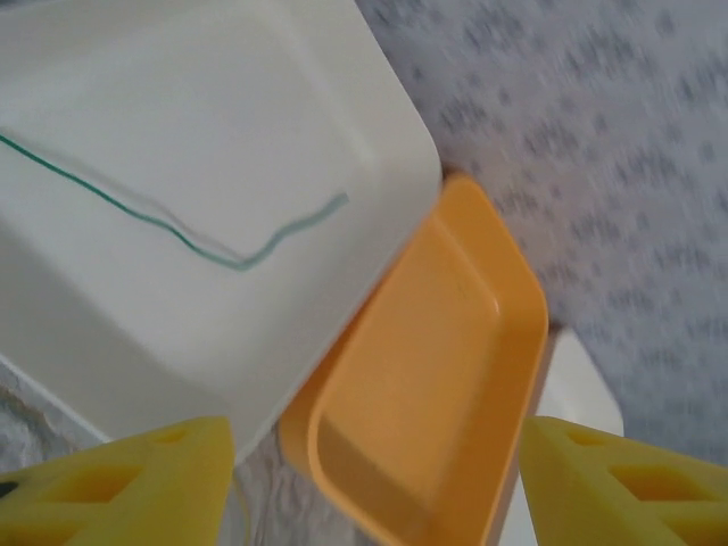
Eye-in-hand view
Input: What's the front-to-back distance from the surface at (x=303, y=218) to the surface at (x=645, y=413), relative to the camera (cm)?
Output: 26.2 cm
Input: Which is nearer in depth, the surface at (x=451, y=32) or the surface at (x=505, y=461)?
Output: the surface at (x=451, y=32)
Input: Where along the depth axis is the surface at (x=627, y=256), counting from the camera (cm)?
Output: 48.1 cm
